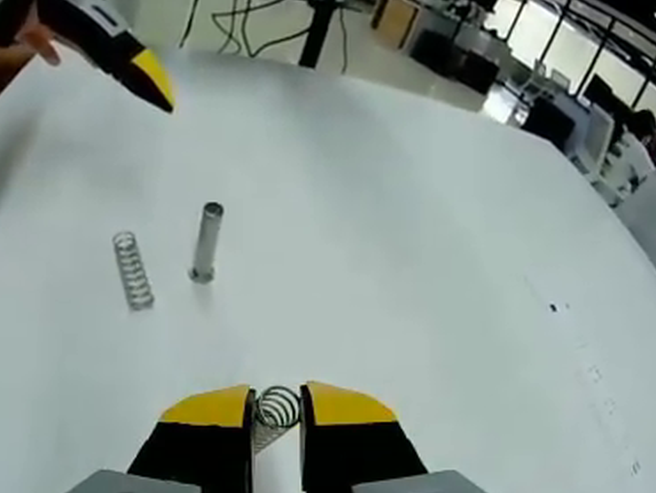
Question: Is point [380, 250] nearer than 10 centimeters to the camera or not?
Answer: No.

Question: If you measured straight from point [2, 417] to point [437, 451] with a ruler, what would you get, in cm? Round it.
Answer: Roughly 24 centimeters.

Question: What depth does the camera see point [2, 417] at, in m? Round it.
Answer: Roughly 0.12 meters.

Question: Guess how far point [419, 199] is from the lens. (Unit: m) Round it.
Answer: Roughly 0.40 meters.

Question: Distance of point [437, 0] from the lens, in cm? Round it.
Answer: Roughly 440 centimeters.

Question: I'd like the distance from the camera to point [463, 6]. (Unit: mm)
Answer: Roughly 4126 millimeters.

